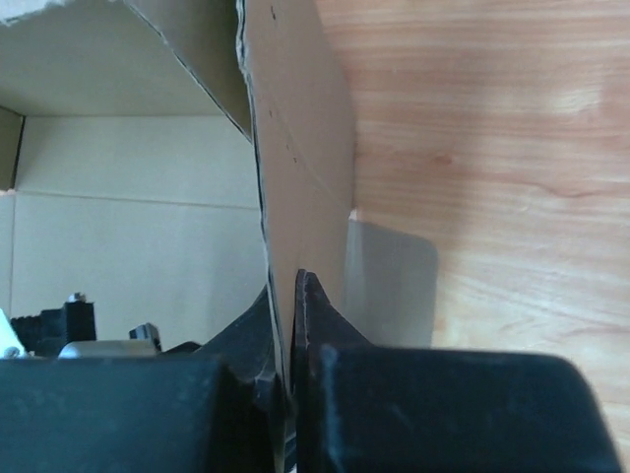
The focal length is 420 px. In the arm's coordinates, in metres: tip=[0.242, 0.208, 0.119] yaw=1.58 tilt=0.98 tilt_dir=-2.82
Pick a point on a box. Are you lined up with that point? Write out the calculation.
Box: pixel (152, 113)
Where the gripper would land if lowered straight down: (358, 270)
Gap right in the image ~ -0.144 m
Gap up in the image ~ 0.108 m
Image right, in the arm's axes = (cos(yaw), sin(yaw)) = (cos(1.58), sin(1.58)) = (-0.009, 1.000)
Image up, in the arm's axes = (-sin(yaw), cos(yaw)) = (-1.000, -0.009)
Move = gap right * image right + gap up * image up = -0.144 * (-0.009, 1.000) + 0.108 * (-1.000, -0.009) = (-0.107, -0.145) m
Target = tip + move = (0.242, 0.208) + (-0.107, -0.145) = (0.135, 0.063) m
Distance to move = sqrt((-0.107)**2 + (-0.145)**2) = 0.180 m
Lined up (within 0.02 m)? 0.180 >= 0.02, so no
